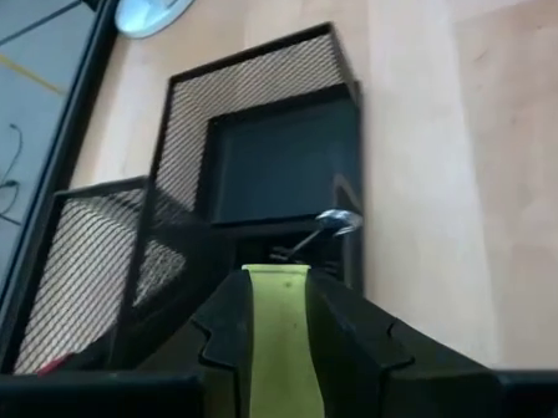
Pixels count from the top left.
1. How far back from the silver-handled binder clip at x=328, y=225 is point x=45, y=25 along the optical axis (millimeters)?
2488 millimetres.
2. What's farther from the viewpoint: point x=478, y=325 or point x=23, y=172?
Point x=23, y=172.
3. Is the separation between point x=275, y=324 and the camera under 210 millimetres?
Yes.
